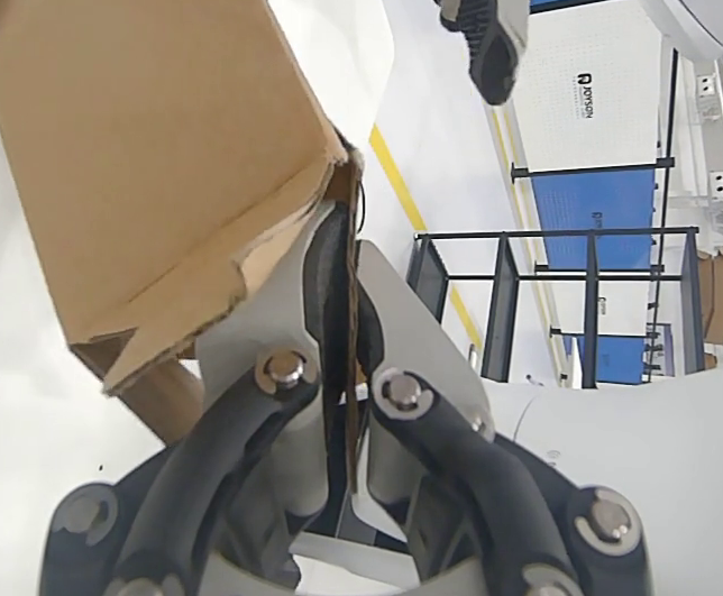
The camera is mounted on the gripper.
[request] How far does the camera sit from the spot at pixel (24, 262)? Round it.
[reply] About 10 in from the camera.
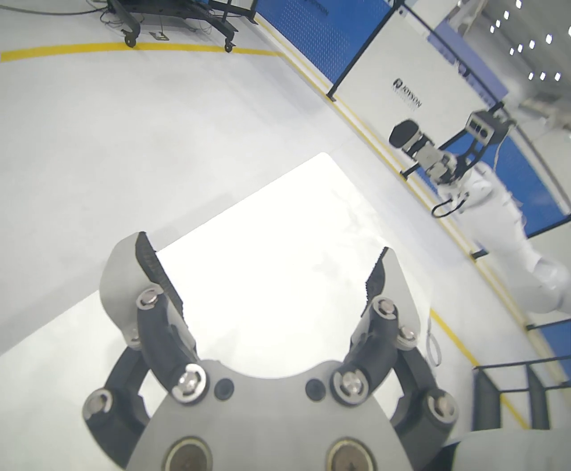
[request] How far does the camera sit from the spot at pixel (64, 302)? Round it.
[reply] About 27 in from the camera.
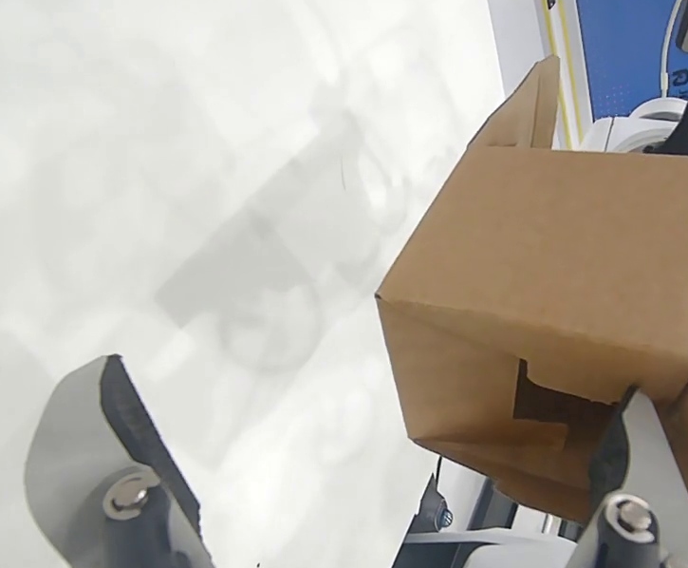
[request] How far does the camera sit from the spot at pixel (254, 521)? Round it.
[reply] About 10 in from the camera.
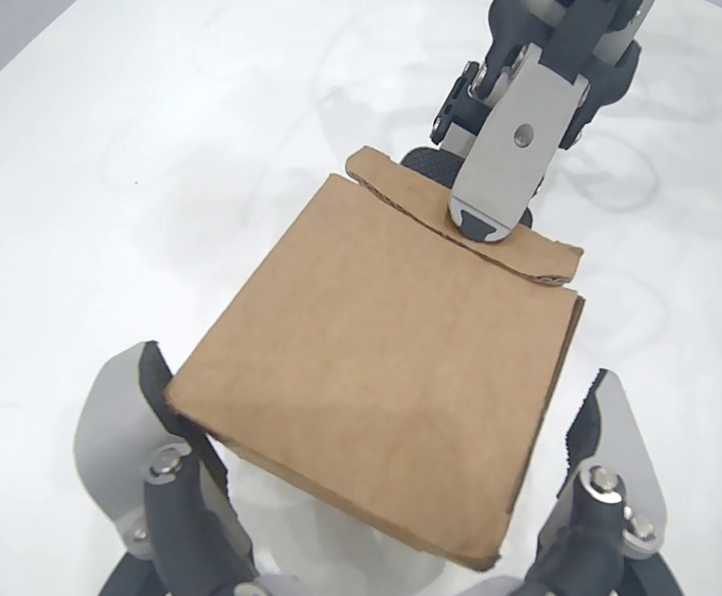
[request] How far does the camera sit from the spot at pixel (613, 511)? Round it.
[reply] About 3 in from the camera.
